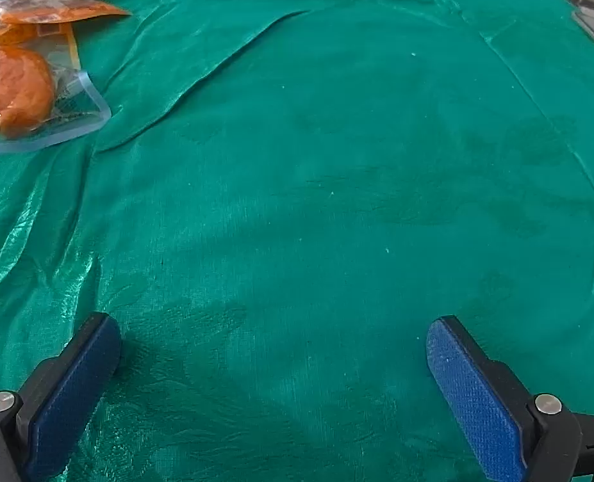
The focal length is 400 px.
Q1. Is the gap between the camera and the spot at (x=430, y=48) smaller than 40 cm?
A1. yes

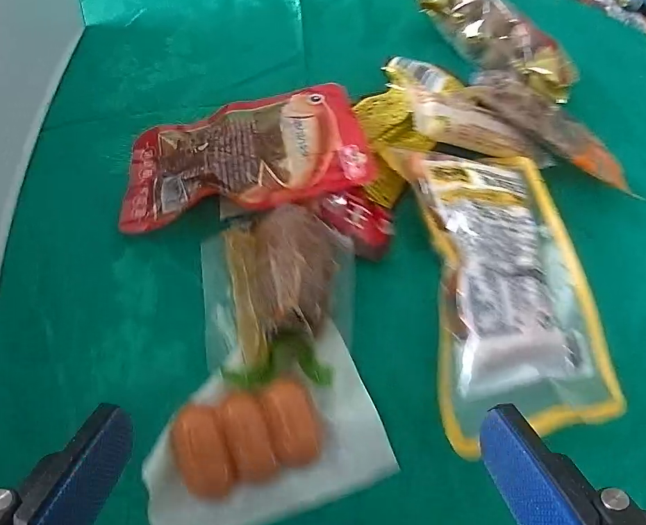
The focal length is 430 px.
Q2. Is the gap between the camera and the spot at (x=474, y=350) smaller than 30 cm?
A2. yes

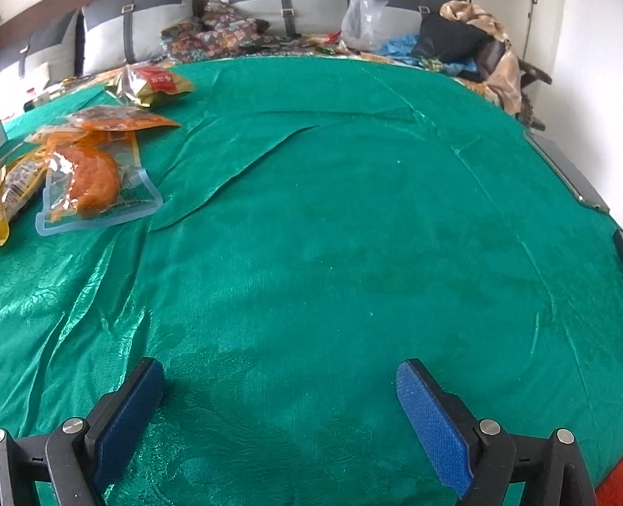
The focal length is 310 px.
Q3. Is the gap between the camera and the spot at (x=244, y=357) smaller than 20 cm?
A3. yes

